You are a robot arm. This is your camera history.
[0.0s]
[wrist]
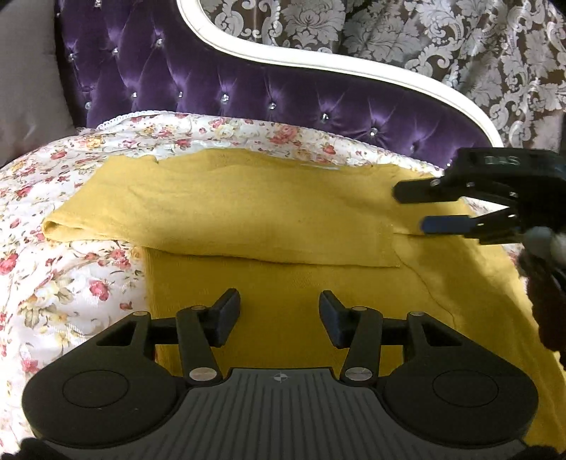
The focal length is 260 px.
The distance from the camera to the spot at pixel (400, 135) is 44.5 centimeters.
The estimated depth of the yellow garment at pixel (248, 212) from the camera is 22.5 centimeters.
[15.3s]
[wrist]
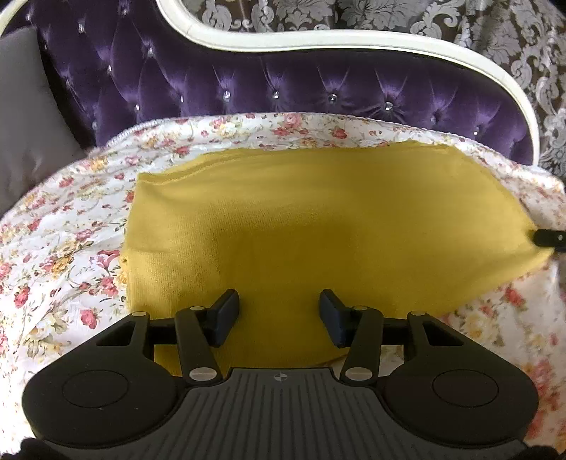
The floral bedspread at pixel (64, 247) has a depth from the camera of 19.6 centimeters.
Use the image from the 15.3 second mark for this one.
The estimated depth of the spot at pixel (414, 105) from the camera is 37.0 centimeters.
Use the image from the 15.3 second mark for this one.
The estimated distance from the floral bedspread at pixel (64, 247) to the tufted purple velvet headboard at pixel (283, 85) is 41.3 centimeters.
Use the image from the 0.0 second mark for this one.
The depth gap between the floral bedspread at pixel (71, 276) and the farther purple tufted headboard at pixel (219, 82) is 30.3 centimeters.
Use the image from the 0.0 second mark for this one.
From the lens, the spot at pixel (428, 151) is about 45.2 centimeters away.
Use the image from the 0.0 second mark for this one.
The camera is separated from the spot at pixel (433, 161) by 46.1 centimeters.
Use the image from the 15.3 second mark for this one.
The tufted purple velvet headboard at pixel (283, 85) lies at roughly 40.8 centimeters from the camera.
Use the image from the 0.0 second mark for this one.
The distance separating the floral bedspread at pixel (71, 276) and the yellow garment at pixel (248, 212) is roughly 15.2 centimeters.
